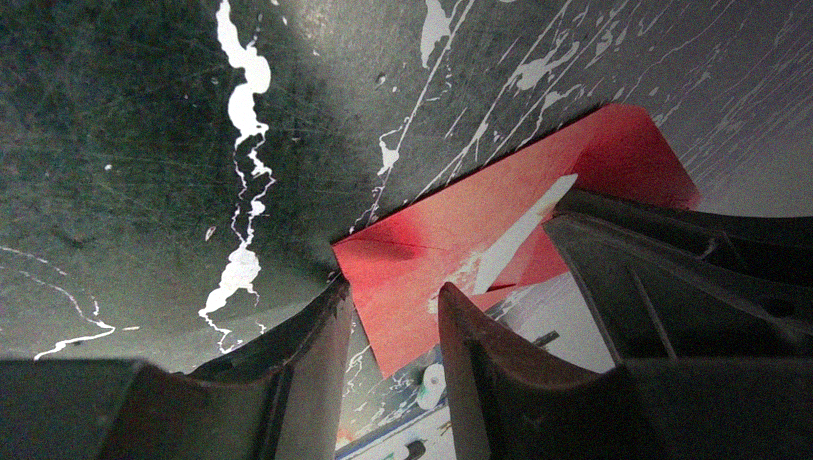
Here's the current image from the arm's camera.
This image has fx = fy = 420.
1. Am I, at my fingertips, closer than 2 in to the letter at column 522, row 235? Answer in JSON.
{"answer": false}
